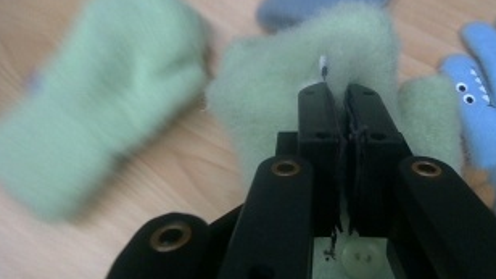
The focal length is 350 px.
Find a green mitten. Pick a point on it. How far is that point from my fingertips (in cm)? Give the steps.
Where the fingertips would meet: at (328, 118), depth ≈ 11.2 cm
Green mitten: at (124, 73), depth ≈ 15.6 cm
Forward = object depth - fingertip depth = 15.6 - 11.2 = 4.4 cm
Right of the fingertips ≈ -8.8 cm
Down from the fingertips ≈ -1.8 cm
Distance = √(forward² + right² + down²) = √(4.4² + (-8.8)² + (-1.8)²) = 10.0 cm
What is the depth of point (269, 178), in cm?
6.7
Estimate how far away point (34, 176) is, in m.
0.139
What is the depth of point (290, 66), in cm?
12.9
